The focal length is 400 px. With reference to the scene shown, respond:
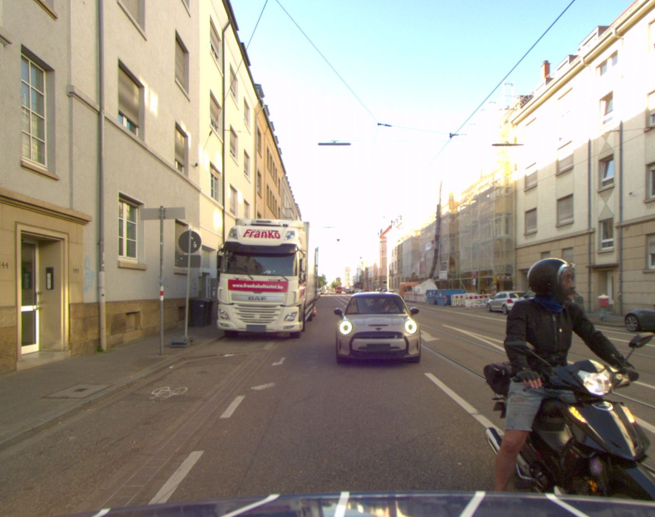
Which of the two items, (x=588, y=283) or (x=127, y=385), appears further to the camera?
(x=588, y=283)

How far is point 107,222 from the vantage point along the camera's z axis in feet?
32.6

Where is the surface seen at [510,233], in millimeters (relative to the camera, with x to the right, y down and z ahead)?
(14646, -1876, 31302)

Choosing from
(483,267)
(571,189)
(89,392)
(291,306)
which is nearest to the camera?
(89,392)

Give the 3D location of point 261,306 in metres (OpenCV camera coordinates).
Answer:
(-1.83, 1.40, 11.45)

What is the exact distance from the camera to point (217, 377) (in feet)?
24.6

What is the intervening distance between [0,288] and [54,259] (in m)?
1.47

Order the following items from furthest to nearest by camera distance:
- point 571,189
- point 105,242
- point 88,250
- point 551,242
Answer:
point 551,242
point 571,189
point 105,242
point 88,250

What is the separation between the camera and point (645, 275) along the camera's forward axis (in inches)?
705

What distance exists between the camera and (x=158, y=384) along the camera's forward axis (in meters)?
7.02

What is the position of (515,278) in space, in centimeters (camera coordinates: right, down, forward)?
(1470, 165, 3018)

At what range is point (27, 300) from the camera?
843 centimetres

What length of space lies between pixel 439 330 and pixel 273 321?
22.7 ft

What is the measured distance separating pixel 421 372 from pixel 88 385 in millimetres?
5843

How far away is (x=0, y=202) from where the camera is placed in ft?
21.8

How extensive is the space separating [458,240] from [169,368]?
40.9 metres

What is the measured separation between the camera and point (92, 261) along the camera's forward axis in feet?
30.3

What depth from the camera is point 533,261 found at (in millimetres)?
27978

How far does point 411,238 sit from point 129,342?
53.7 metres

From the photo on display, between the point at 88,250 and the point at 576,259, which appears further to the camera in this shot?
the point at 576,259

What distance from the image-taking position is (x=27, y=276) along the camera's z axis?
26.5 feet

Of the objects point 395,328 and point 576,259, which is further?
point 576,259

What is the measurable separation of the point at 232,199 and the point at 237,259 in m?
12.4
